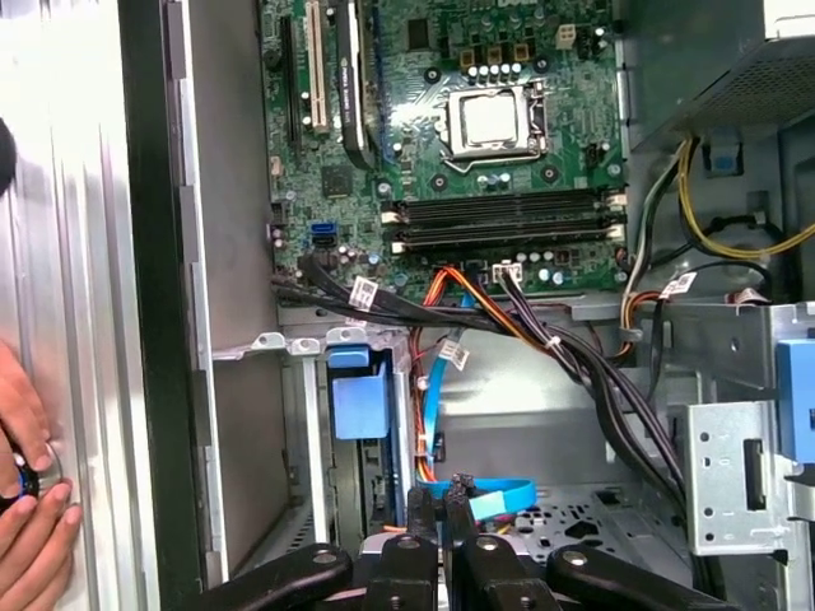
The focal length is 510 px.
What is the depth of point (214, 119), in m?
0.28
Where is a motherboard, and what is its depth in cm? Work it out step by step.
Location: (446, 133)
Edges: (269, 150), (623, 150)
Apparent size = 623 − 269 = 354 px
Real size ≈ 24.5 cm
Depth = focal length × real size / apparent size = 510 × 24.5 / 354 = 35.3 cm
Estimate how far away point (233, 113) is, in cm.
30.8
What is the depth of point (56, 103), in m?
0.39
